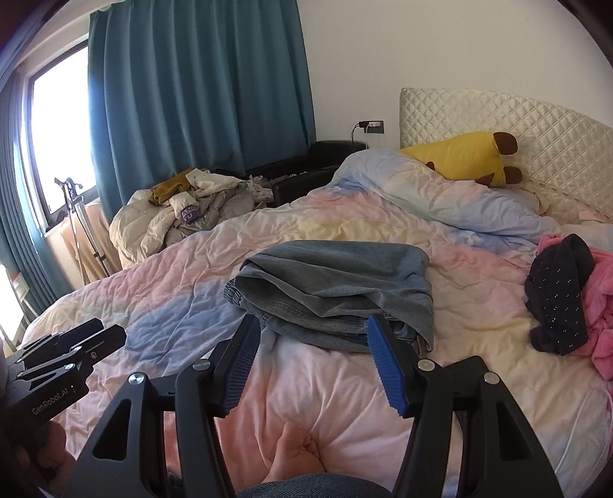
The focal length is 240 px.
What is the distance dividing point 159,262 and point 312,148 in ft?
5.129

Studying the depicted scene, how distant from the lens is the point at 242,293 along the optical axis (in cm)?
38.3

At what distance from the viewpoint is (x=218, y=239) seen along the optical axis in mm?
675

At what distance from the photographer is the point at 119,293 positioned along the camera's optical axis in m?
0.511

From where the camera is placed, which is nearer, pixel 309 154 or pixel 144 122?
pixel 144 122

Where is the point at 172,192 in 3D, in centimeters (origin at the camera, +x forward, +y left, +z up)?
(108.5, 70.9, 30.4)

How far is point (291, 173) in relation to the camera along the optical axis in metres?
1.813

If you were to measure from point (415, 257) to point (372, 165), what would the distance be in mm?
575

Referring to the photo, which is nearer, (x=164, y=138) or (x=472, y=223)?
(x=472, y=223)

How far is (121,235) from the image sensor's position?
0.956 meters

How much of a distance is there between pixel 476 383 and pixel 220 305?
47.1 centimetres

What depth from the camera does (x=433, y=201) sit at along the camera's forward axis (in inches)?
24.57

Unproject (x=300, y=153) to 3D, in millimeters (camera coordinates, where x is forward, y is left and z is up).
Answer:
(1882, 53, 800)

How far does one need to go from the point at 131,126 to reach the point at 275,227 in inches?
52.12

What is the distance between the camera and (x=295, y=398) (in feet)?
0.863

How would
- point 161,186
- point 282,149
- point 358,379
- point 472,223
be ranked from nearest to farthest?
point 358,379 < point 472,223 < point 161,186 < point 282,149

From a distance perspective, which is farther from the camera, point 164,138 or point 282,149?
point 282,149

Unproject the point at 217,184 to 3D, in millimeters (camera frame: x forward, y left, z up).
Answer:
(1142, 463, 336)

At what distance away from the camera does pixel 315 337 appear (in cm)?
34.5

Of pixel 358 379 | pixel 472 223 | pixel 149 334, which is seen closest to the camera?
pixel 358 379

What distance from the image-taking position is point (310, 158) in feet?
6.017

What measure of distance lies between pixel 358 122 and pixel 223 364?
64.59 inches

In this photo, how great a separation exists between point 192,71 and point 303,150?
1126 millimetres
